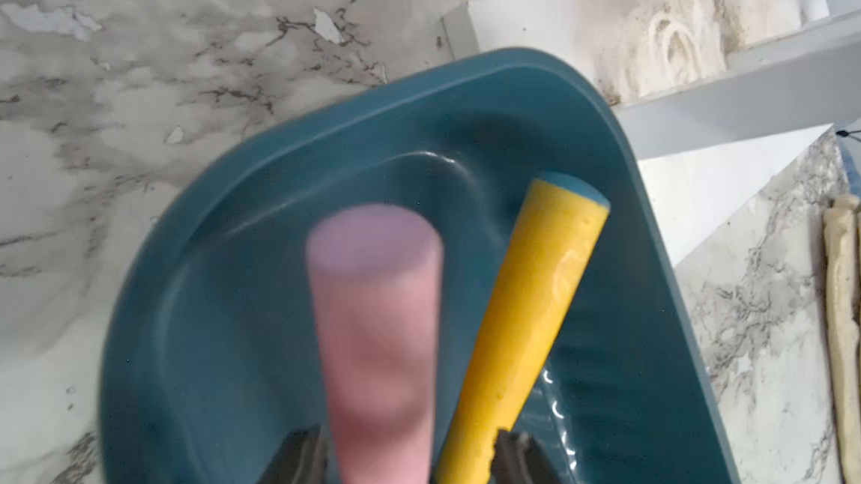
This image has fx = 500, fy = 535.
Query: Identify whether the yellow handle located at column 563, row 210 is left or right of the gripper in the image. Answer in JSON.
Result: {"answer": "right"}
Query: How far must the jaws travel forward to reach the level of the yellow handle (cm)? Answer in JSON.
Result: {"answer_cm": 5.6}
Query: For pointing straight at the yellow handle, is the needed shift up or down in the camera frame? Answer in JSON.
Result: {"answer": "up"}
